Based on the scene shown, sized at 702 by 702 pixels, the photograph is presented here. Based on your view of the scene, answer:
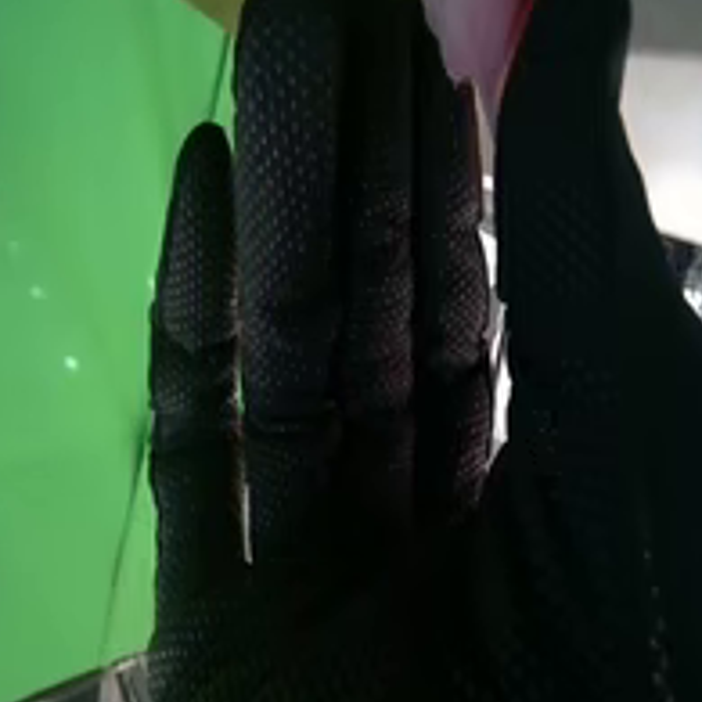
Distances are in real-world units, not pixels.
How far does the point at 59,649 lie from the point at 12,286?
0.60 meters

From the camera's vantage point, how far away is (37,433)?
3.055ft

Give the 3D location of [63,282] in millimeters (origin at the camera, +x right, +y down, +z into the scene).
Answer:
(-661, -88, 901)

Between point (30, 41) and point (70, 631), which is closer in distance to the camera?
point (30, 41)

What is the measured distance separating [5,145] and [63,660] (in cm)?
79.5

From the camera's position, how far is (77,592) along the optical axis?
1.09 meters

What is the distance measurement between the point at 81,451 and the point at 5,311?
266 millimetres

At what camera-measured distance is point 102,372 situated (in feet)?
3.31

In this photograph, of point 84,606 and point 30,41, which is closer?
point 30,41

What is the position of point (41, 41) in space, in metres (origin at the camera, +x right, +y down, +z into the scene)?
(-0.627, -0.353, 0.793)

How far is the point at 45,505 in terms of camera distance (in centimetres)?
97.8

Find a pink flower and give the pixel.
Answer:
[473,12]

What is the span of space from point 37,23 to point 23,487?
59.4 cm

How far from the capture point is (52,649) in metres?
1.07

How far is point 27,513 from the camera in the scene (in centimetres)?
95.1

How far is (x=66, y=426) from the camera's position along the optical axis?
97.4cm

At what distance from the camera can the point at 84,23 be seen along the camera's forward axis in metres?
0.84
